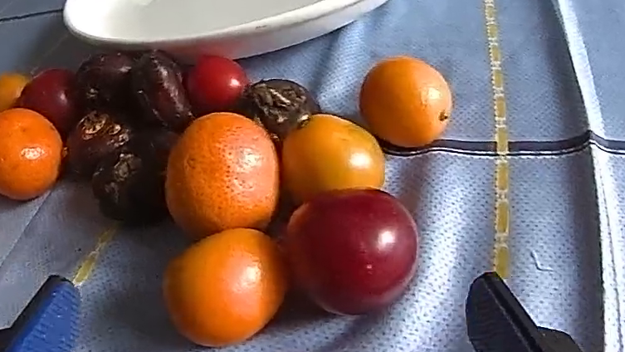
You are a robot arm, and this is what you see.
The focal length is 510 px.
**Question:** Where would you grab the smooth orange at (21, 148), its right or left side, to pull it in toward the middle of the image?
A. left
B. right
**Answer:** B

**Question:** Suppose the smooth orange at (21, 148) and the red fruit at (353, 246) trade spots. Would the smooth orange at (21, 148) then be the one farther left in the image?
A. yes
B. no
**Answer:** B

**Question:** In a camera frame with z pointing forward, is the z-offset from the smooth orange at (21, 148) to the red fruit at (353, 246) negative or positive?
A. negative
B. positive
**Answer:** A

